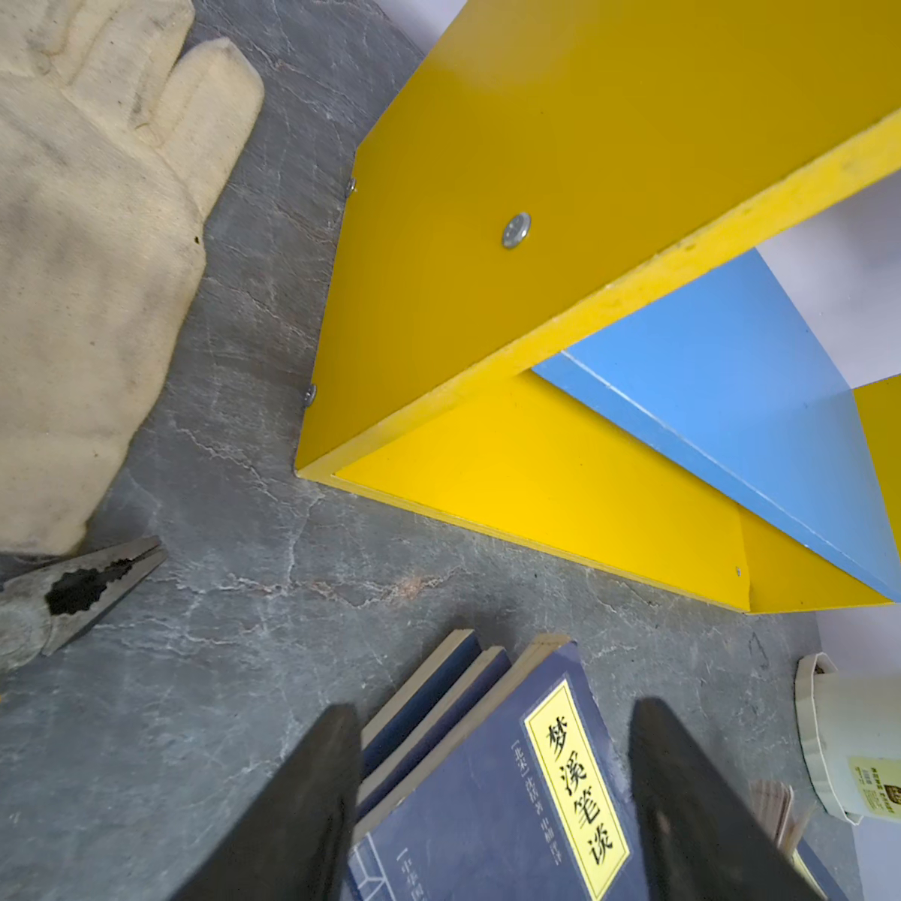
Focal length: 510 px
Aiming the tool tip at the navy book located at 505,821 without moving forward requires 0.4 in to the right and 5.7 in down.
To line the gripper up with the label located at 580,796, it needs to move 1.8 in to the right.
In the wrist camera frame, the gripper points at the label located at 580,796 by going down.
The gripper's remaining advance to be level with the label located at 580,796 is 3.3 in.
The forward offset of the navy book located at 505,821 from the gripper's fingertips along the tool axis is 2.5 in.
